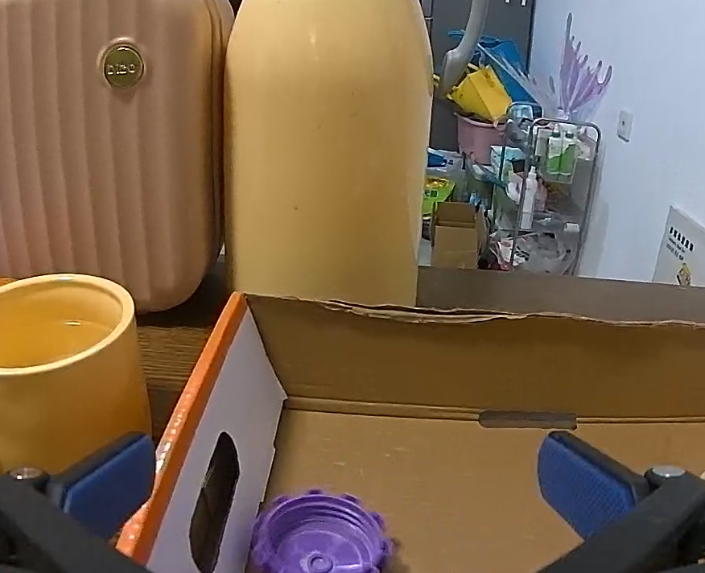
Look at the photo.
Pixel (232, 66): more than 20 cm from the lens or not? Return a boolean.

True

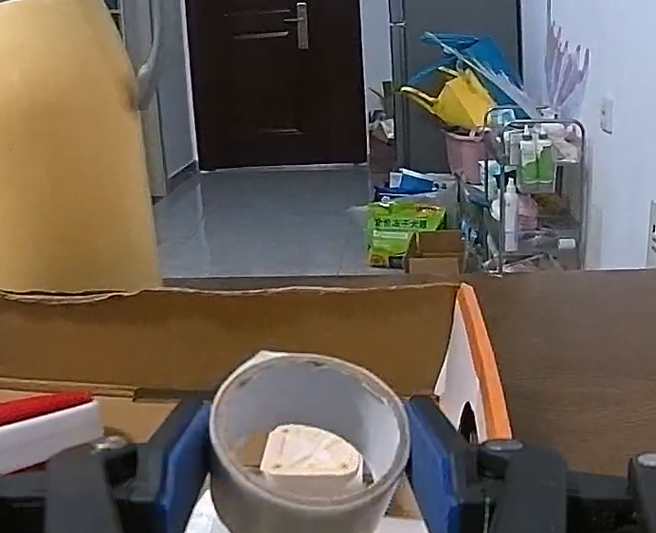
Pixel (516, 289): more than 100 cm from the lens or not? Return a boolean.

False

